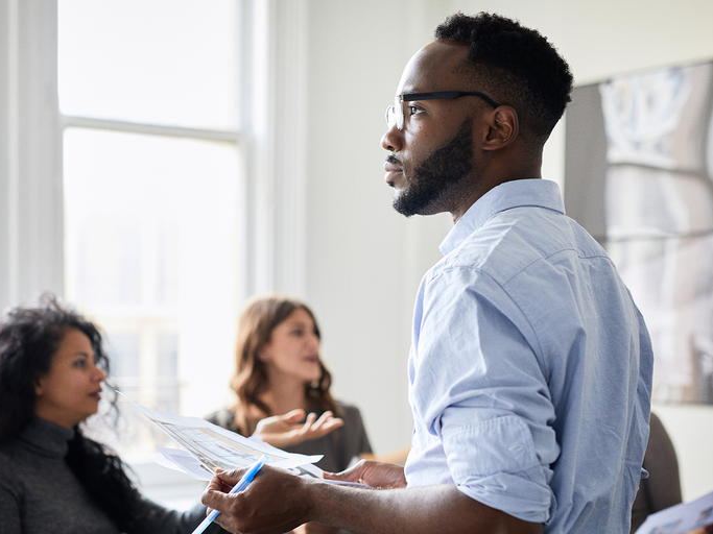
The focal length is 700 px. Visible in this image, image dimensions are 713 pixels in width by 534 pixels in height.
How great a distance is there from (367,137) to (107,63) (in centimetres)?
110

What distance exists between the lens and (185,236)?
293 cm

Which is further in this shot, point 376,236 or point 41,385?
point 376,236

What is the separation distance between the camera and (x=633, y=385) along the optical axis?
2.91 feet

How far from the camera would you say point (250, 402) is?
2.39 metres

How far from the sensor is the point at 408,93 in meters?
0.92

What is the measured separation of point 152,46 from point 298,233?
0.97m

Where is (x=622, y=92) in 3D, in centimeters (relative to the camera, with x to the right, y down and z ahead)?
(96, -63, 253)

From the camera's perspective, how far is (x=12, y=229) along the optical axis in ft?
8.07

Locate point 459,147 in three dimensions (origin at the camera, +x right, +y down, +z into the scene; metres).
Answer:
(0.13, -0.15, 0.89)

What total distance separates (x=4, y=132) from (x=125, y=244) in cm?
61

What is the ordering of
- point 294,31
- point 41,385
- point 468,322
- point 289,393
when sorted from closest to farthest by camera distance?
point 468,322
point 41,385
point 289,393
point 294,31

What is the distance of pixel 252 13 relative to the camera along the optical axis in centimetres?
298

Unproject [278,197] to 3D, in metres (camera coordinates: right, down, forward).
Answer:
(-0.33, -0.29, 2.91)

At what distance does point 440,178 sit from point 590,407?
1.09ft

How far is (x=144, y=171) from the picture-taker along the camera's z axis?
284 centimetres

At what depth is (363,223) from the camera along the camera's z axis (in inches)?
120

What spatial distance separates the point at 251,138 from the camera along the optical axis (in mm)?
2983

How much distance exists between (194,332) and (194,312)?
0.08 metres

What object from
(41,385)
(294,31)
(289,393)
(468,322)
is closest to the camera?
(468,322)

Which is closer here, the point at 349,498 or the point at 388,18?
the point at 349,498

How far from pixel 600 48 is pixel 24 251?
2.23 metres
